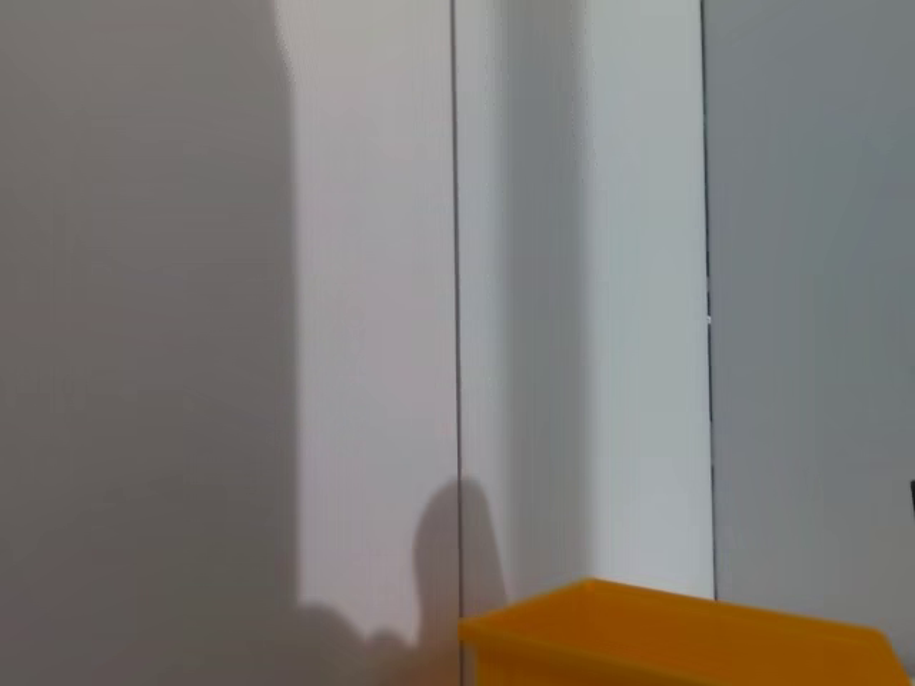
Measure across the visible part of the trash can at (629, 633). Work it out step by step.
True span: about 22.1 cm
Endpoints: (458, 633), (879, 633)
Span in the image = 879 - 458 = 421 px
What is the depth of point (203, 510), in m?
0.42
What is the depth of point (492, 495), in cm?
58.8
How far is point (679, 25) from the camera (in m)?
0.85
